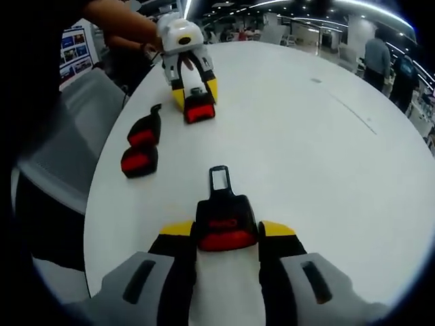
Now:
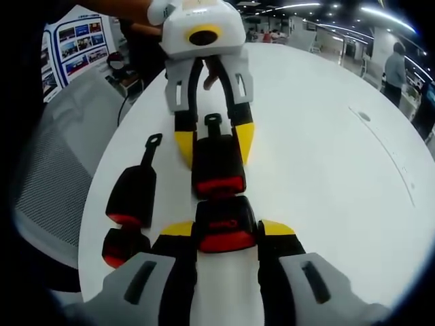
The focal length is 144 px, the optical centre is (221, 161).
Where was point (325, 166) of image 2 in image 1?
[272, 104]
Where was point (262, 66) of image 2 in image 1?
[233, 60]
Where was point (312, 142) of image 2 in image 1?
[264, 95]
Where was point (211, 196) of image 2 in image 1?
[199, 118]
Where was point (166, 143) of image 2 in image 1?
[166, 108]
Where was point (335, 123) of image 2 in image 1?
[285, 86]
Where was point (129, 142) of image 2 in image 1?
[136, 115]
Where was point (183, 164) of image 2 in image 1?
[180, 114]
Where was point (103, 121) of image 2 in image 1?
[110, 108]
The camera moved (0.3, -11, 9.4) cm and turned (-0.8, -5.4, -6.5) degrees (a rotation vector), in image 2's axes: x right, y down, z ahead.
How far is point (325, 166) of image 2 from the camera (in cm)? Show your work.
In image 1: (272, 104)
Lens distortion: too large to triangulate
Depth by eye ≈ 15.2 cm
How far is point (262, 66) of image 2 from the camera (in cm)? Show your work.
In image 1: (233, 60)
Lens distortion: too large to triangulate
Depth by eye ≈ 45.3 cm
